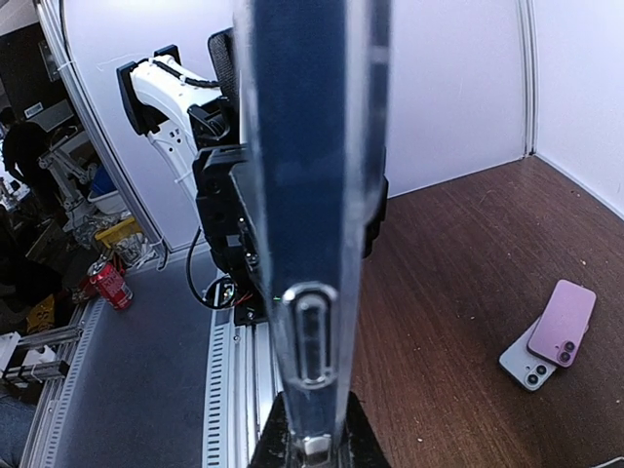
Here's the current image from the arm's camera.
**Point [212, 280] further away than point [166, 345]? (Y/N)**
Y

**At what distance from the camera does point [416, 160] appear? Tell me briefly.**
Estimated at 0.750 metres.

**Could you check which is nearer to the camera, point [150, 265] or point [52, 316]? Answer in a sentence.**
Pretty sure it's point [150, 265].

**When you look at this picture and think about how far things are from the camera, which would you say is nearer, point [556, 317] or point [58, 365]? Answer in a sentence.**
Point [556, 317] is closer.

**For the log: distance between point [52, 316] and point [58, 365]? Answer in a sentence.**
My estimate is 0.934 metres.

